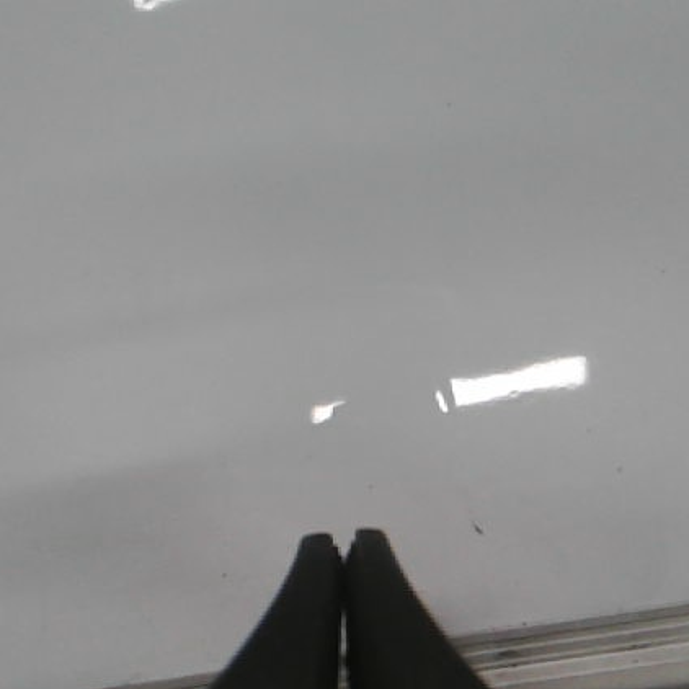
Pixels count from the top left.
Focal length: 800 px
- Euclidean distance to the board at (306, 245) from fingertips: 4 inches
